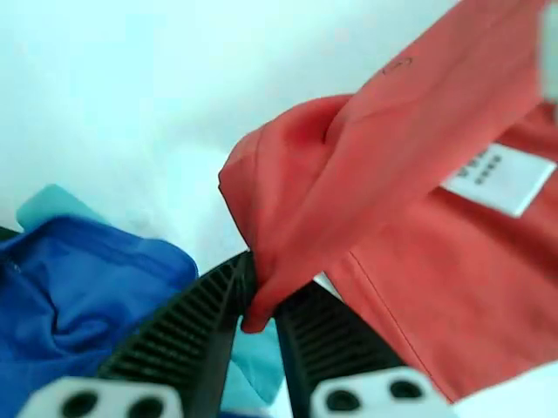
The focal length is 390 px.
Judging by eye, the surface at 227,257 is 22.3 cm from the camera.
In the real scene, the surface at 139,142 and the surface at 75,175 are separated by 4.3 cm, point to point.
Looking through the camera, the surface at 446,320 is about 20.7 cm away.
